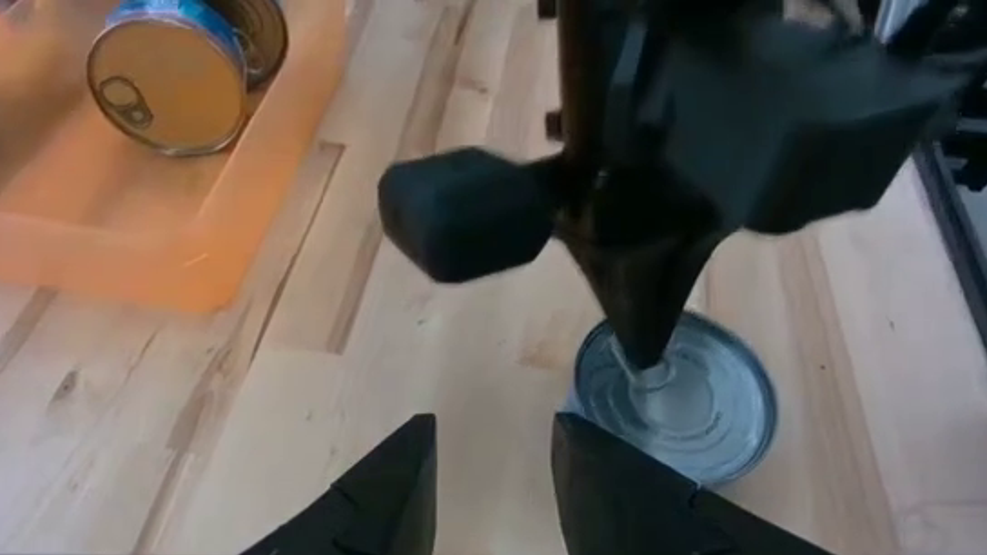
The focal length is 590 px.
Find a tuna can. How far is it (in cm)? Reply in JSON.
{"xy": [167, 57], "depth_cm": 32.6}
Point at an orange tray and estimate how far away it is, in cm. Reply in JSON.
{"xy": [6, 180], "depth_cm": 35.6}
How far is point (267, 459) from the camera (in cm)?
26.3
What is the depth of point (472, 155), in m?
0.191
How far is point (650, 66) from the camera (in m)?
0.164
